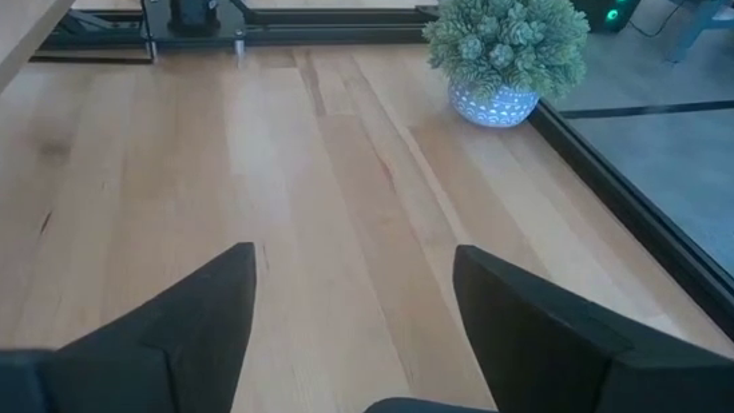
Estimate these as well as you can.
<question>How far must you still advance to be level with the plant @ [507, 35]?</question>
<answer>0.321 metres</answer>
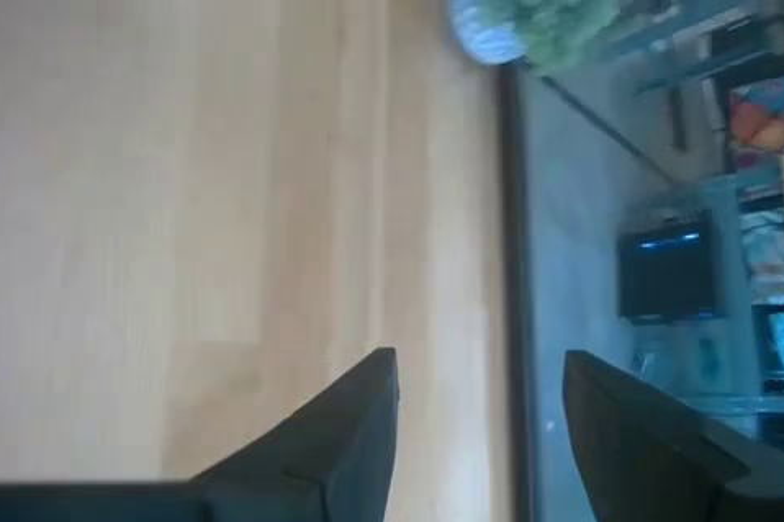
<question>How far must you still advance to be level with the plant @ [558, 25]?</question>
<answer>0.375 metres</answer>
